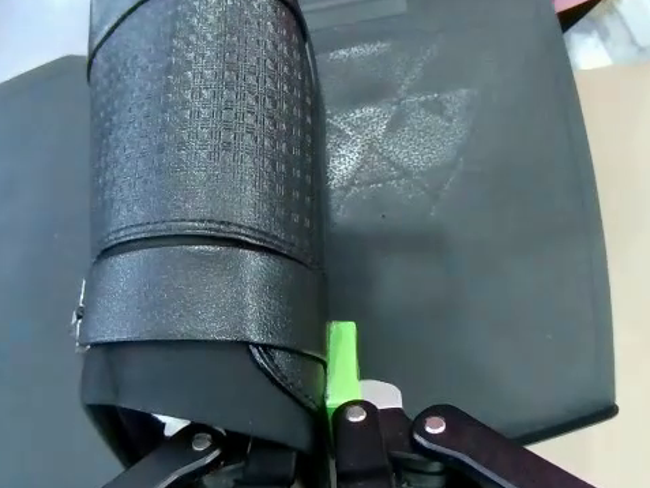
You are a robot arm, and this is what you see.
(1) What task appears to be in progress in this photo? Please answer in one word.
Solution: Grasping
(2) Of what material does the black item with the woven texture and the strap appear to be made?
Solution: Leather or imitation leather
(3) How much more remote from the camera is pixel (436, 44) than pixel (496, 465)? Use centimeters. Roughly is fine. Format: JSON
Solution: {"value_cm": 13}
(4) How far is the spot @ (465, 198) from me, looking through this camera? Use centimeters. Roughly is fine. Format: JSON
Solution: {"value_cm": 22}
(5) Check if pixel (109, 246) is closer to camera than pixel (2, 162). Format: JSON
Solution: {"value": true}
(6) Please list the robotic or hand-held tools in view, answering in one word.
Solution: Gripper
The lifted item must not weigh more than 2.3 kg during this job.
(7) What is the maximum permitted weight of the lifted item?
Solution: The maximum permitted weight is 2.3 kg.
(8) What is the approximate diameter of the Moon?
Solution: The Moon is approximately 3,474 kilometres in diameter.
